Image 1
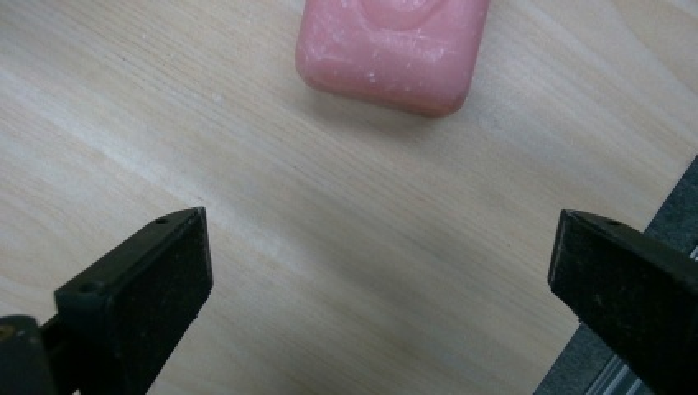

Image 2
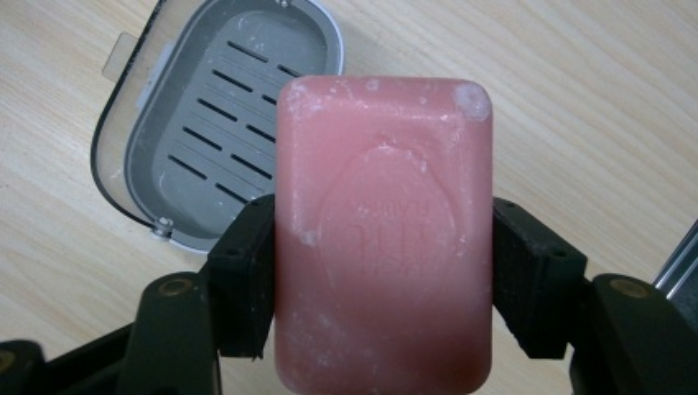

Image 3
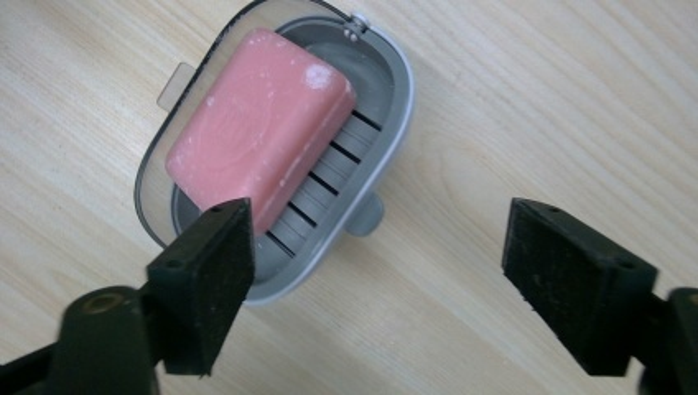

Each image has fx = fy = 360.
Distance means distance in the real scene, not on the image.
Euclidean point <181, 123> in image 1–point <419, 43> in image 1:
4 in.
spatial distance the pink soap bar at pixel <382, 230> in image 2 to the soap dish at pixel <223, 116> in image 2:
5 in.
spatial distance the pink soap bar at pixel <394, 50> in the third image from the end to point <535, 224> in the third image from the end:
3 in.
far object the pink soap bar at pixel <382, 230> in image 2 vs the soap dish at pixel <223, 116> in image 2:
The soap dish.
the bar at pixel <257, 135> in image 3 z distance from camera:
6 in.
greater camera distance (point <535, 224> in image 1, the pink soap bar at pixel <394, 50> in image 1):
Point <535, 224> in image 1.
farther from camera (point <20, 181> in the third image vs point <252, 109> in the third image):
Point <20, 181> in the third image.
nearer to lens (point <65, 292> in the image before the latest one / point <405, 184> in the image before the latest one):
Point <405, 184> in the image before the latest one.
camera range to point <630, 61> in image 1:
5 in.
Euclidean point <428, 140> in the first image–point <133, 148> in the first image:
4 in.
